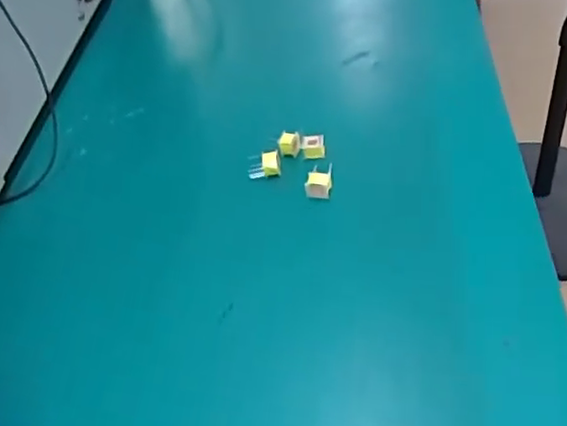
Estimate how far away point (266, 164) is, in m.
0.448
